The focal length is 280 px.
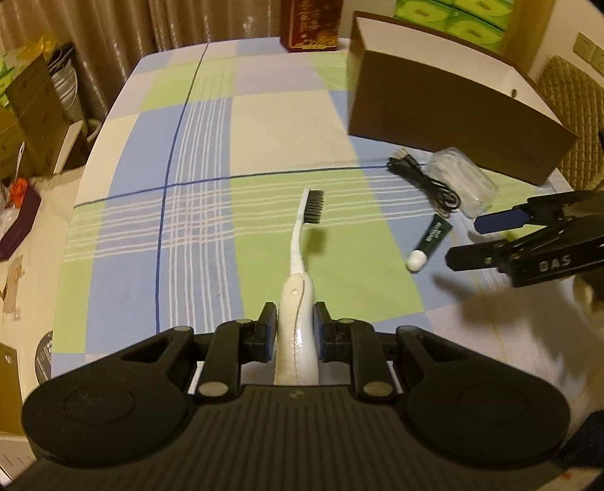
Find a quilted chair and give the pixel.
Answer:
(578,99)

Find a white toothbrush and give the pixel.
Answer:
(296, 250)

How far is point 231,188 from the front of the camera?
0.283m

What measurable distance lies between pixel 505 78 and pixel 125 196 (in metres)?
0.694

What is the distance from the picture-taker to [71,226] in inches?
9.81

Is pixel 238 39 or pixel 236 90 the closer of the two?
pixel 236 90

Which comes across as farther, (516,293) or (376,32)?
(376,32)

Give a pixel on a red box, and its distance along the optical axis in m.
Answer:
(313, 22), 0.422 m

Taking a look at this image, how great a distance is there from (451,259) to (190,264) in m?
0.219

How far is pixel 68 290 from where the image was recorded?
21.0 cm

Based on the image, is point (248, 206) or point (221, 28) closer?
point (248, 206)

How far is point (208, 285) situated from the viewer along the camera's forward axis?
229 millimetres

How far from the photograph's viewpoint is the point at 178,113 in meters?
0.351

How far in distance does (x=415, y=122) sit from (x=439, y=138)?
0.139 feet

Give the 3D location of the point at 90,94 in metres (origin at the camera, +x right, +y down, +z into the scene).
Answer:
(-1.144, -0.814, 1.077)

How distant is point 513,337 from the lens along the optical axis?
209mm

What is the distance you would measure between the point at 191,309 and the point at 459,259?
21.7 cm

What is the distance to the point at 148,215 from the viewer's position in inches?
10.36

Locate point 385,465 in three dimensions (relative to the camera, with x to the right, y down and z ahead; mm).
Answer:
(16, 41, 38)

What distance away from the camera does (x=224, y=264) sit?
0.240 m
